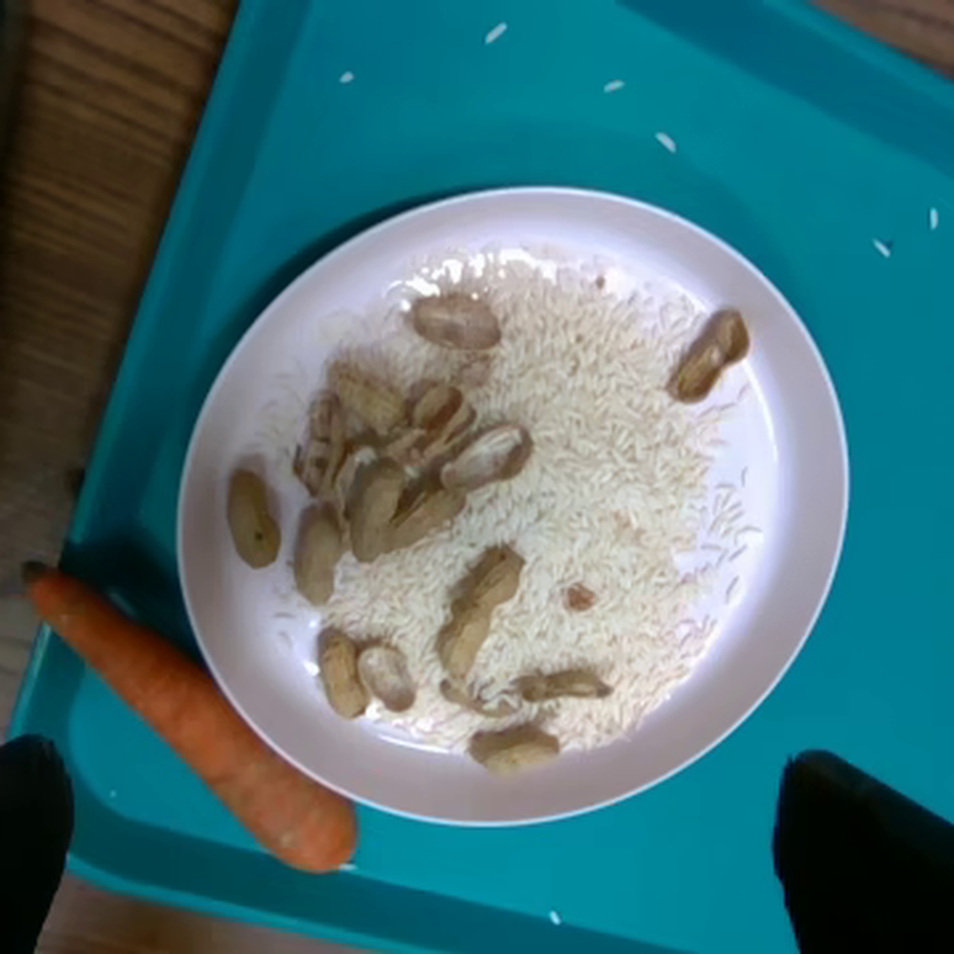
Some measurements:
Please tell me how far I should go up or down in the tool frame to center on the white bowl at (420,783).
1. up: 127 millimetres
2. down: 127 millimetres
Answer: 2
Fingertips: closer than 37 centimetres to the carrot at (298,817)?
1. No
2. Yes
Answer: 2
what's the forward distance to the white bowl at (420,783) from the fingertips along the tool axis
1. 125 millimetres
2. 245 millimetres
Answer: 1
